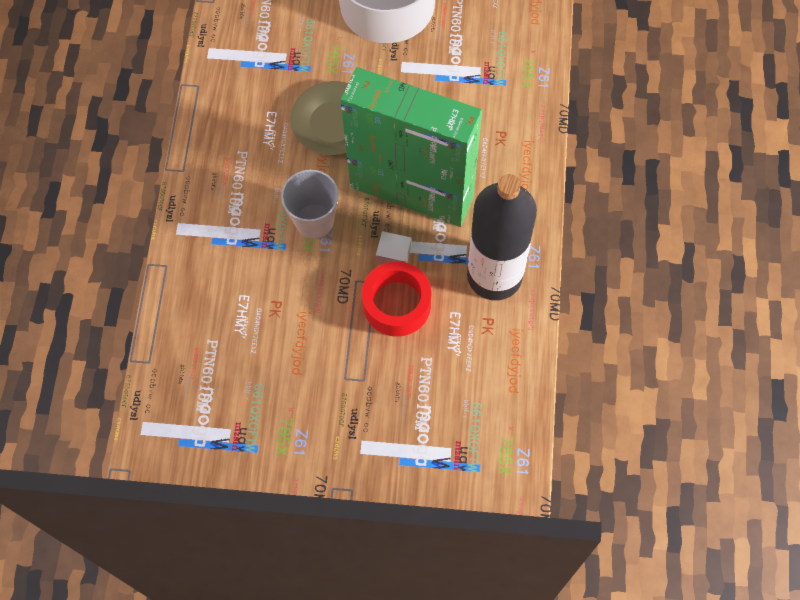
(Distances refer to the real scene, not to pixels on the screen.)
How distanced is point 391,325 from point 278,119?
432 mm

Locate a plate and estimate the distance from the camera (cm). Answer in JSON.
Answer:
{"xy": [320, 118], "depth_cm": 197.2}

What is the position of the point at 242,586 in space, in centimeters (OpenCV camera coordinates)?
(-24.7, 44.9, 185.7)

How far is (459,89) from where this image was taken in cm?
199.4

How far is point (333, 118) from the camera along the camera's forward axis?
1.972m

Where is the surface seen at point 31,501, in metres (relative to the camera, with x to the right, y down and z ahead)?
(-0.416, 0.228, 1.339)

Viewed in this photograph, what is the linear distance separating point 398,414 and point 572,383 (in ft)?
3.055

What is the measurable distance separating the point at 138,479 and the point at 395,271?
0.496 meters

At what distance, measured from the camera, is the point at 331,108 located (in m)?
1.979

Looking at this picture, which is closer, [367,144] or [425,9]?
[367,144]

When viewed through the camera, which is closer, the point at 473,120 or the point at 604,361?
the point at 473,120

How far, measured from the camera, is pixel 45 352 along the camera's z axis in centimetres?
267.7

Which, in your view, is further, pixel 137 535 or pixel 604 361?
pixel 604 361

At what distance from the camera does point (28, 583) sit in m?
2.488

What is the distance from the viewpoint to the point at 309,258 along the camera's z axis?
74.14 inches

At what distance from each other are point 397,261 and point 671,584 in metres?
1.079

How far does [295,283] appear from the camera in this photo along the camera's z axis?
1868 millimetres

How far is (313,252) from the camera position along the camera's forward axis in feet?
6.191
